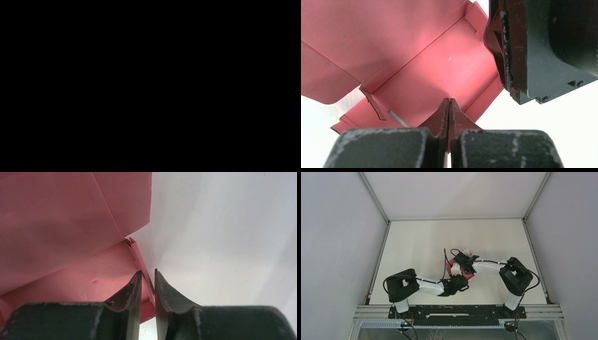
Q: Please determine whether point x=449, y=82 is closer to the camera than point x=337, y=93.
A: No.
Q: Depth to the paper box at pixel x=441, y=66, please. Round it.
A: 15 cm.
Q: does point x=460, y=59 sit closer to the lens than point x=384, y=122 does
A: No.
Q: dist point x=384, y=122 to the paper box at pixel x=441, y=66? Round it.
A: 7 cm.
Q: Is point x=451, y=9 less than 7 cm out from the lens?
A: No.
Q: How far off is point x=433, y=78 from whoever took this picture? Round it.
A: 15 cm.
